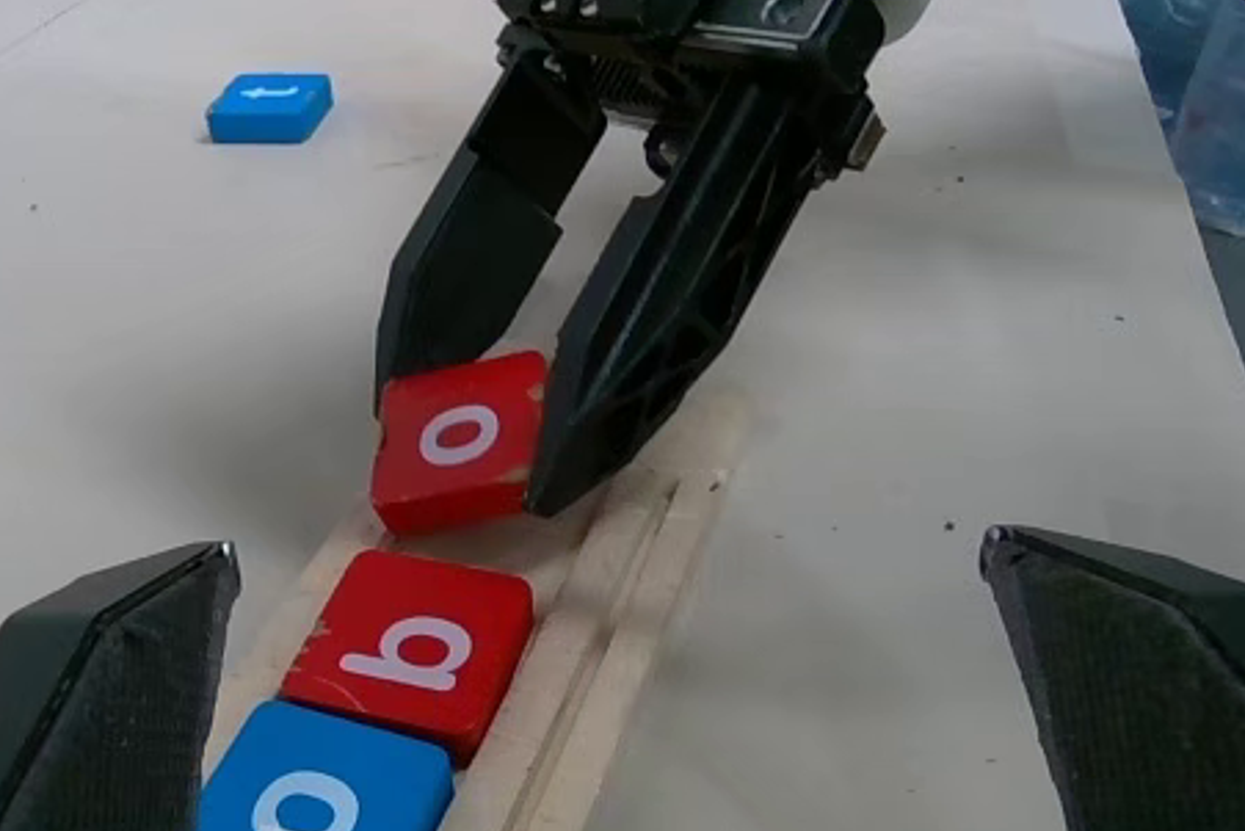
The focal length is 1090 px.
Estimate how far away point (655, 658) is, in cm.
17.4
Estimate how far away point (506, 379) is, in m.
0.190
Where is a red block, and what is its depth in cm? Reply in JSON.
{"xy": [415, 650], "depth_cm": 16.2}
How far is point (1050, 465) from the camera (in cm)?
20.4
